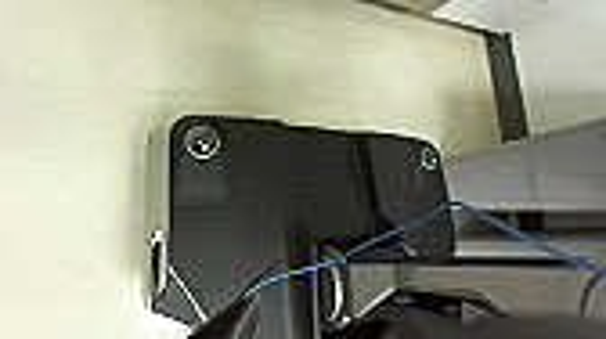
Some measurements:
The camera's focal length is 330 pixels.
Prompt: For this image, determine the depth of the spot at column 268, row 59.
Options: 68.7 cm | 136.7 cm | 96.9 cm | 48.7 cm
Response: 96.9 cm

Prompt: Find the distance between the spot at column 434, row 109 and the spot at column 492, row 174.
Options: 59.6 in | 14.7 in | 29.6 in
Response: 14.7 in

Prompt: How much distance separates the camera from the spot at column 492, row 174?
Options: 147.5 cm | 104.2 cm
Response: 104.2 cm

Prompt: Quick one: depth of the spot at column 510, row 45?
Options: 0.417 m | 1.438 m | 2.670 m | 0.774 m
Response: 1.438 m

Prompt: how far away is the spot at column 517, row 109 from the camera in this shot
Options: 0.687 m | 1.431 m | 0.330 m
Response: 1.431 m

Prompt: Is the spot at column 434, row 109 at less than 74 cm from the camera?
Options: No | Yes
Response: No

